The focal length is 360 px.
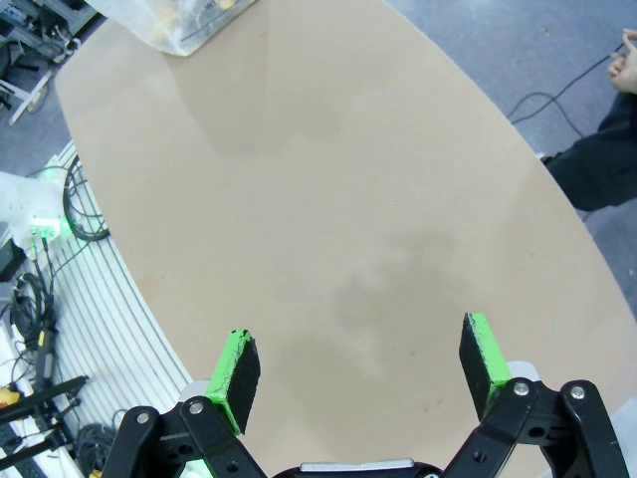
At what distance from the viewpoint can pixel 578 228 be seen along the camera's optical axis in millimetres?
433

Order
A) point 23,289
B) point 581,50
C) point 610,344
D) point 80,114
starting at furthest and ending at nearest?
point 581,50, point 23,289, point 80,114, point 610,344

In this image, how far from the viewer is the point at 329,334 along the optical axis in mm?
483

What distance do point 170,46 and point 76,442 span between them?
95.5 cm

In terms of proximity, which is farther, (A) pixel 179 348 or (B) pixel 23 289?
(B) pixel 23 289

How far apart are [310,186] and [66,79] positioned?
0.64 meters

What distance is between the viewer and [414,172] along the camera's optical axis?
1.572ft

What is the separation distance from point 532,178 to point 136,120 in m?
0.65

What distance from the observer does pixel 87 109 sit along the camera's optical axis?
23.17 inches

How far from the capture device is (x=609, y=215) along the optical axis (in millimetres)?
1187

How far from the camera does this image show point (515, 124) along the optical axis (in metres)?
1.29

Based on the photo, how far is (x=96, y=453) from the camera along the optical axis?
65.9 cm

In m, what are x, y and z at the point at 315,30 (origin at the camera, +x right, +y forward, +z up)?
(-0.007, 0.520, 0.351)

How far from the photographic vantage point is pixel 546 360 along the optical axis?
0.43 m

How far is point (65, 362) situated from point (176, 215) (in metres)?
0.58

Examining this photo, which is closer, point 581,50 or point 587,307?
point 587,307

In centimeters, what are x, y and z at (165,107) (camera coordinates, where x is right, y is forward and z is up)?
(-26.4, 55.2, 23.7)

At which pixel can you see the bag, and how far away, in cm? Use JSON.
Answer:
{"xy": [184, 20], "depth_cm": 47.8}
